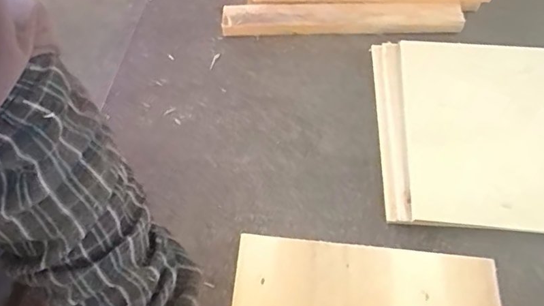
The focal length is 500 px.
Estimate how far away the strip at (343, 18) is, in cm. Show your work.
Edges: (221, 21), (464, 16)
Physical size: about 31.4 cm
Apparent size = sqrt((464 - 221)^2 + (21 - 16)^2) = 243 px
Depth = focal length * physical size / apparent size = 500 * 31.4 / 243 = 64.6 cm
